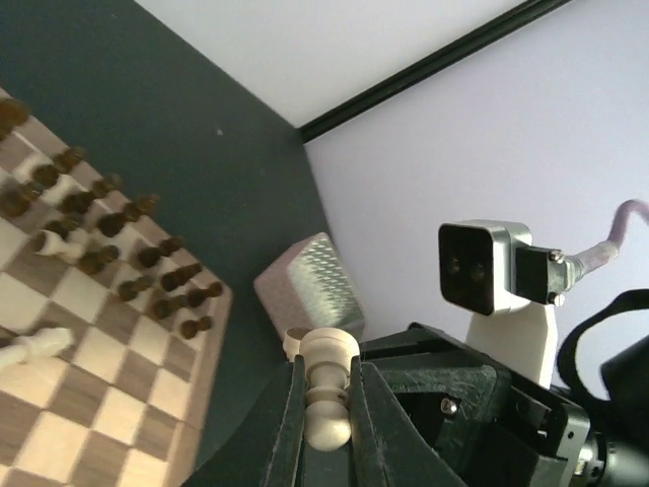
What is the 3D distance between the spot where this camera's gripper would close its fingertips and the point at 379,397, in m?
0.027

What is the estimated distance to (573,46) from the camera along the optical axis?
0.717 metres

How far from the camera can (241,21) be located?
0.619 m

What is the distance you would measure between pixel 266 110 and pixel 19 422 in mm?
645

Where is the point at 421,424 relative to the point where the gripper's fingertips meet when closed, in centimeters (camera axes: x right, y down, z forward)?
(4.0, 4.3, 7.3)

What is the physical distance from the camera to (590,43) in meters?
0.706

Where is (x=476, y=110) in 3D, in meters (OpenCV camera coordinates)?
(0.294, -0.266, 0.775)

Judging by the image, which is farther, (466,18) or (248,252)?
(466,18)

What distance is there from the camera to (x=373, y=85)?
2.793ft

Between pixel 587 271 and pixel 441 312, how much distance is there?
59.3 cm

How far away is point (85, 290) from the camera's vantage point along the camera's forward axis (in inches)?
10.57

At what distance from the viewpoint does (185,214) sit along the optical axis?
1.404 ft

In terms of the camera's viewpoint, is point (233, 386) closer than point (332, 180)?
Yes

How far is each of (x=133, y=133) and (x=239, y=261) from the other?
18.2 cm

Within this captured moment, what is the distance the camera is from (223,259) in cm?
45.9

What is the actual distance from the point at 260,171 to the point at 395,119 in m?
0.367

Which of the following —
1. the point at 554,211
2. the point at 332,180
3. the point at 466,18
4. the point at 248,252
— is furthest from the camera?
the point at 332,180

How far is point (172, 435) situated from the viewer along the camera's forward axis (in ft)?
0.938

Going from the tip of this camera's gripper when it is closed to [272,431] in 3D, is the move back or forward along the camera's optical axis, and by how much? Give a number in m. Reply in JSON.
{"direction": "back", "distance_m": 0.036}

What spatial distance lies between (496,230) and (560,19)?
78.6cm

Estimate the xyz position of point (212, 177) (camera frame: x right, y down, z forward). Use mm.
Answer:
(-144, -87, 504)

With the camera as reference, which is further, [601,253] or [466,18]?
[466,18]

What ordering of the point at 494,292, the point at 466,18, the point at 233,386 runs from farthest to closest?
1. the point at 466,18
2. the point at 233,386
3. the point at 494,292

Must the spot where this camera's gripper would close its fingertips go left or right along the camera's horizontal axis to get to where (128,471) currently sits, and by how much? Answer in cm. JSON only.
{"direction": "left", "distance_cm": 12.6}

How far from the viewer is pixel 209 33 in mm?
623

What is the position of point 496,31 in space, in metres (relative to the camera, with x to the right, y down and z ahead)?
(0.328, -0.413, 0.760)

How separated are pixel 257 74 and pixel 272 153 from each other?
16.2 centimetres
